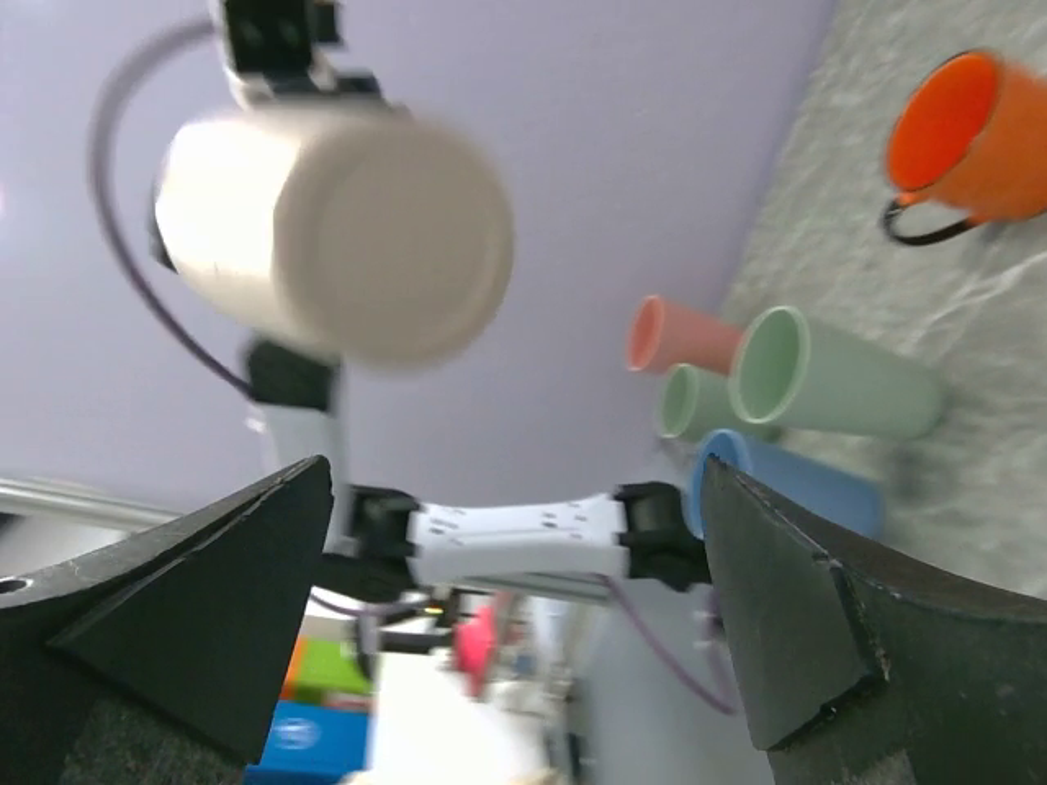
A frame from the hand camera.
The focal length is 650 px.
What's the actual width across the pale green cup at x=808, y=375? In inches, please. 2.8 inches.
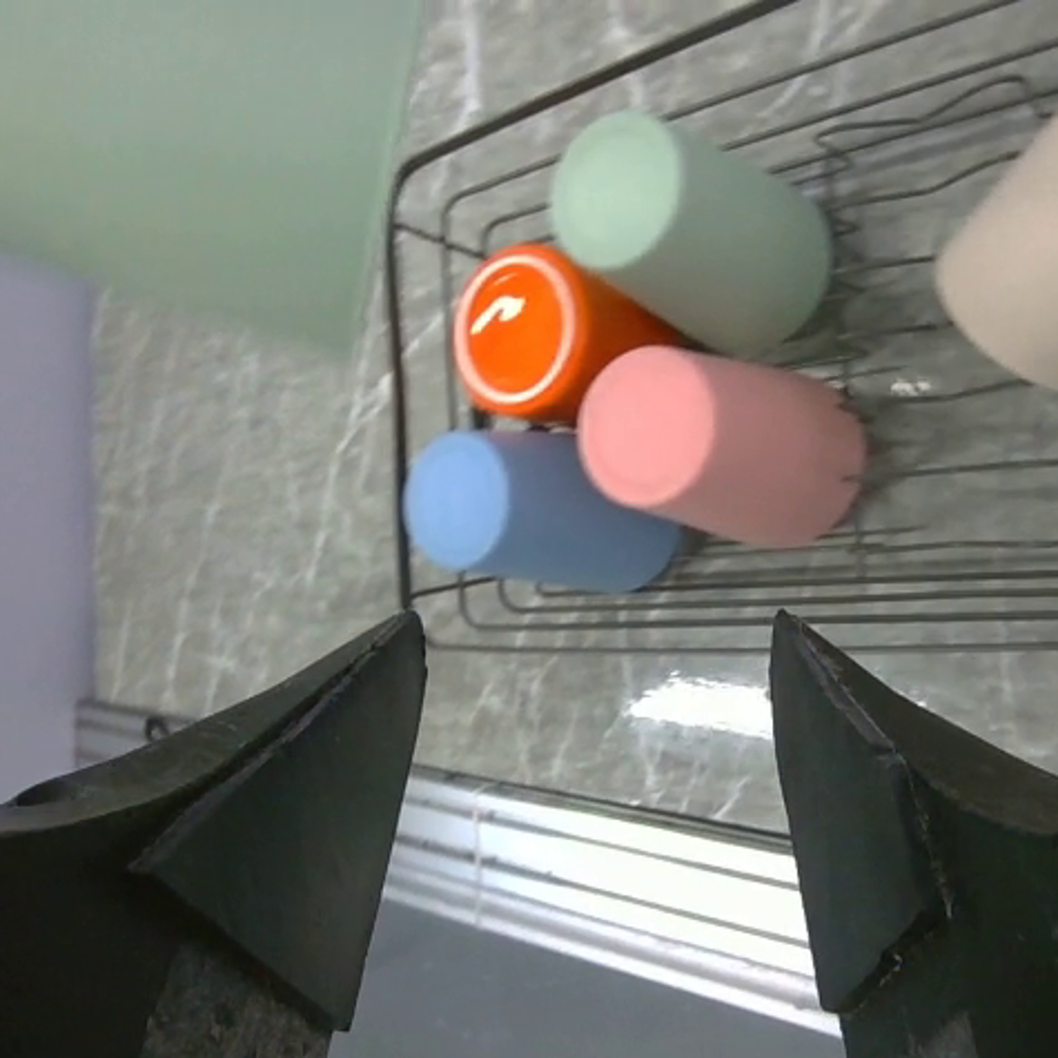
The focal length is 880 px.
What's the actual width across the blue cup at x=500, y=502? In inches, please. 2.7 inches.
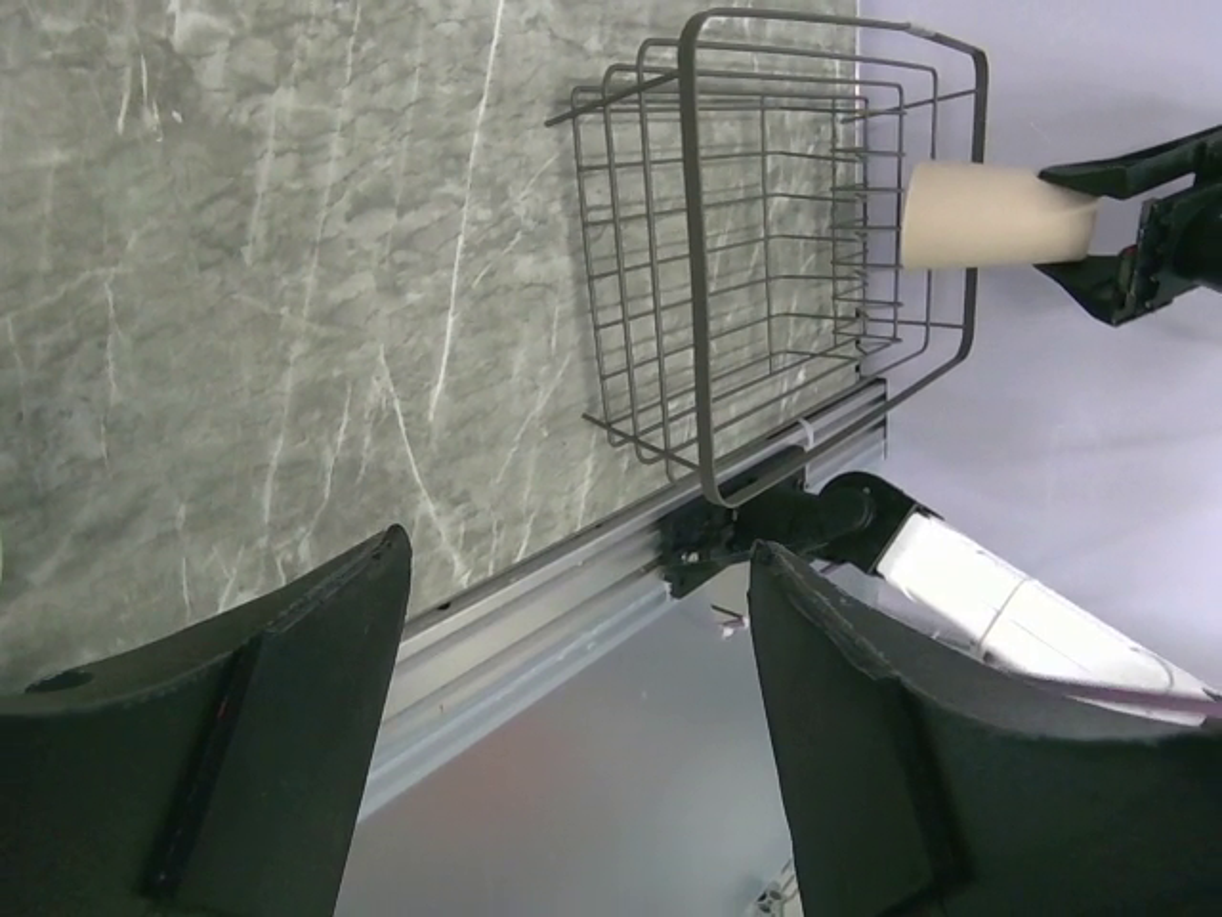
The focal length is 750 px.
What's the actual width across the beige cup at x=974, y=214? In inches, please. 2.7 inches.
